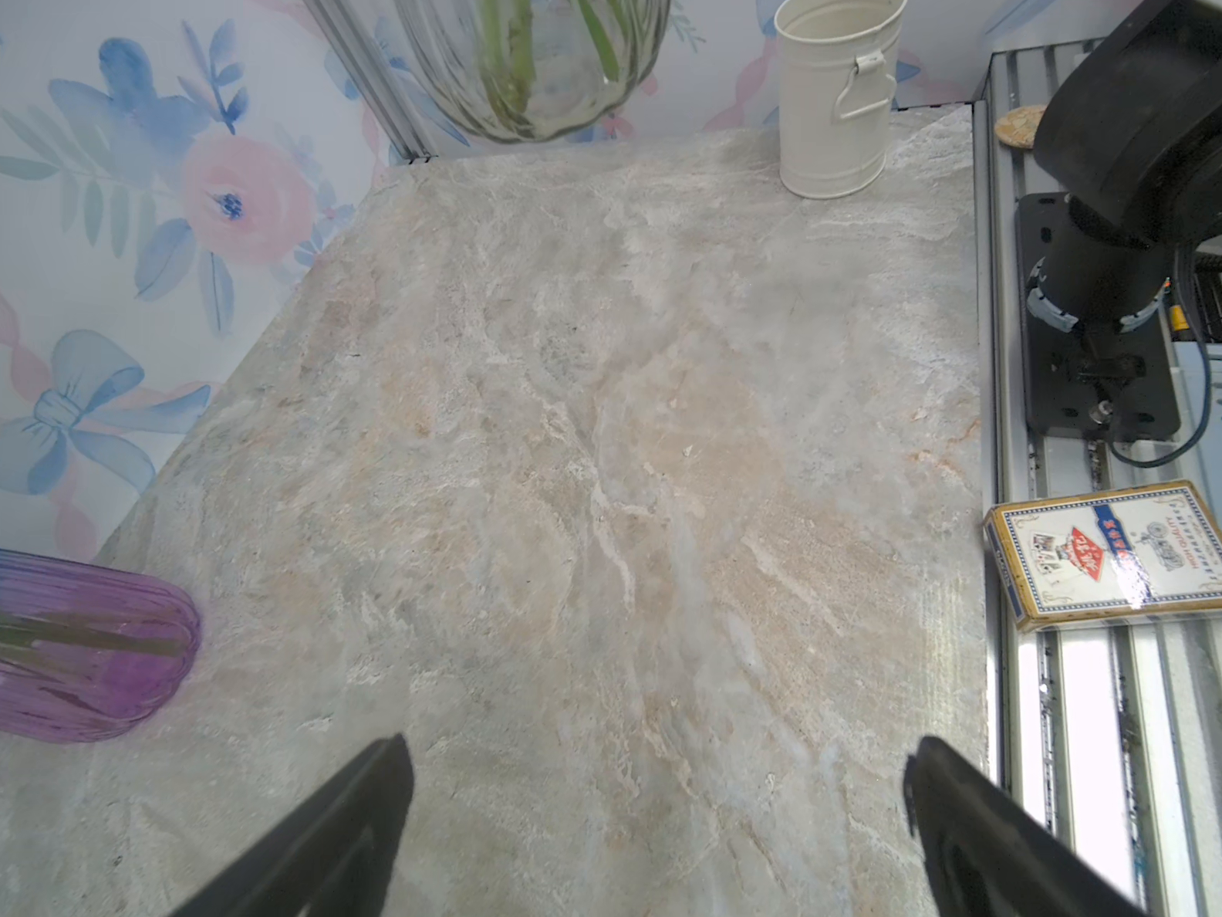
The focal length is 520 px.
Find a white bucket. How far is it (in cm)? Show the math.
Position in the image: (820, 59)
Edge pixels: (780, 95), (893, 95)
Size in the image = 893 - 780 = 113 px
Physical size ~ 8.5 cm
Depth = focal length * physical size / size in the image = 520 * 8.5 / 113 = 39.1 cm
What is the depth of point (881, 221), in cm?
43.1
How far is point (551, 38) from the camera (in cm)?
59.9
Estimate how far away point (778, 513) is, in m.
0.329
